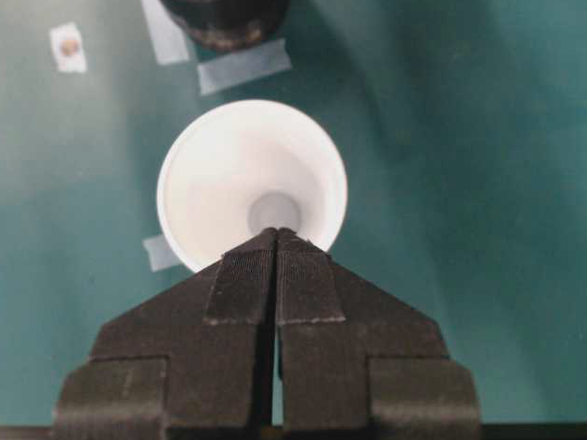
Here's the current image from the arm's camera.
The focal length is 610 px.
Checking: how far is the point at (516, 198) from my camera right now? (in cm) Roughly 31.1 centimetres
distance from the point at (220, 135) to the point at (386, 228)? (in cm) Roughly 10.2 centimetres
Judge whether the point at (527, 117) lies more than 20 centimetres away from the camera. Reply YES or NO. YES
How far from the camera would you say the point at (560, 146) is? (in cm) Roughly 31.4 centimetres
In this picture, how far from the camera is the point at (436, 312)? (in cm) Roughly 30.5 centimetres
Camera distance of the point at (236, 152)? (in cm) Roughly 27.6 centimetres
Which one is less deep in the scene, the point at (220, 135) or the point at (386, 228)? The point at (220, 135)
